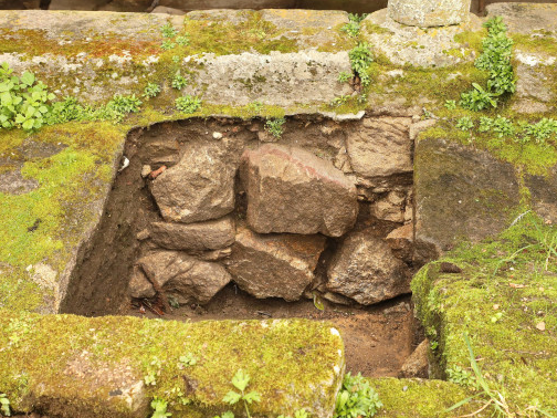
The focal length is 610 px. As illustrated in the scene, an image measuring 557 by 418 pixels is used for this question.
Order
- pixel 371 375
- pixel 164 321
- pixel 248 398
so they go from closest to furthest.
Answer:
pixel 248 398 → pixel 164 321 → pixel 371 375

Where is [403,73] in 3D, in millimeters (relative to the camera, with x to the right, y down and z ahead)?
(903, -975, 4358)

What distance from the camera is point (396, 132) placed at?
4332 mm

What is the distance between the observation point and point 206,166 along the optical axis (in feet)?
14.5

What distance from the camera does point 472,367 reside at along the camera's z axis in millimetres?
2494

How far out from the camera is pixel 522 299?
2.83 m

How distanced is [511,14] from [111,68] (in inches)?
120

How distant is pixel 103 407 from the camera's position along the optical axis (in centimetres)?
219

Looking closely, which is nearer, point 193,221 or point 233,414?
point 233,414

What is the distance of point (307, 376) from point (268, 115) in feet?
7.99

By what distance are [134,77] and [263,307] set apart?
205cm

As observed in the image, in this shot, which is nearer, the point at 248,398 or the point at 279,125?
the point at 248,398

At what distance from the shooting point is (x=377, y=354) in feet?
14.0

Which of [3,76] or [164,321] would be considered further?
[3,76]

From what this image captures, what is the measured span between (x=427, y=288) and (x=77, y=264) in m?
1.91

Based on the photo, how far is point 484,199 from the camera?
3.63 m

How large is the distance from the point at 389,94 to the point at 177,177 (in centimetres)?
164

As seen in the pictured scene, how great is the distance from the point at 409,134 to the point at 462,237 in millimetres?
1104

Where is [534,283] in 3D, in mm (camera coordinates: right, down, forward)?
(1229, 358, 2922)

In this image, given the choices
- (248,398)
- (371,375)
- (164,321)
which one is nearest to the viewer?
(248,398)

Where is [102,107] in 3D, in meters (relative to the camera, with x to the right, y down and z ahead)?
(-1.25, -0.72, 4.29)

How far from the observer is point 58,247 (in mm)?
3362

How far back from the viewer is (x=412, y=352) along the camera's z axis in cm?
370
